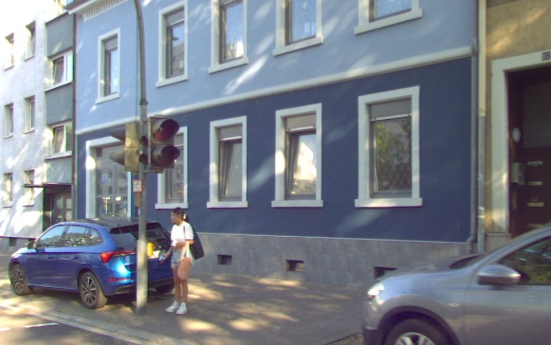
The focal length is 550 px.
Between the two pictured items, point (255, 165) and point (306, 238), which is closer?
point (306, 238)

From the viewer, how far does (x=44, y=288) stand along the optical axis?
33.6ft

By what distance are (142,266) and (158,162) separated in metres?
1.59

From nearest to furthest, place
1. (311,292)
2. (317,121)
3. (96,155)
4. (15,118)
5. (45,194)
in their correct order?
1. (311,292)
2. (317,121)
3. (96,155)
4. (45,194)
5. (15,118)

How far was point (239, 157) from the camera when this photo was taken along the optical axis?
14772 mm

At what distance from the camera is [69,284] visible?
31.5ft

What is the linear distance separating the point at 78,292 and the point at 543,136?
8.35 metres

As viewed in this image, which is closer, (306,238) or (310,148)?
(306,238)

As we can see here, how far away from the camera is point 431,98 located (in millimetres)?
9772

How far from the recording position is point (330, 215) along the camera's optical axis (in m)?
11.2

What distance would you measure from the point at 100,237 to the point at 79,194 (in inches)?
386

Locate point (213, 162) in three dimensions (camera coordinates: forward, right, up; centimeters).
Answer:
(1373, -155, 25)

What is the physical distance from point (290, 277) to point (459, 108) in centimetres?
483

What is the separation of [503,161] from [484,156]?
301 mm

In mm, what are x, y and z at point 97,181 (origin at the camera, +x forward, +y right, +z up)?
(18187, -5881, -315)

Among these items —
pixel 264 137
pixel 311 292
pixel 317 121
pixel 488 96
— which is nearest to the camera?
pixel 488 96

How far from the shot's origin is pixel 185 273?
26.7ft

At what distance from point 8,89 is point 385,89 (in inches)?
707

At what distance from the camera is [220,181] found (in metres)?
13.7

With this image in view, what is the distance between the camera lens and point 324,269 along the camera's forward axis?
11.0 m

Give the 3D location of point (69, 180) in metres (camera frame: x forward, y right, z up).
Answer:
(18.88, -7.05, -0.27)

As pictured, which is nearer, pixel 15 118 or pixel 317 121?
pixel 317 121

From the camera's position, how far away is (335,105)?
1119 centimetres
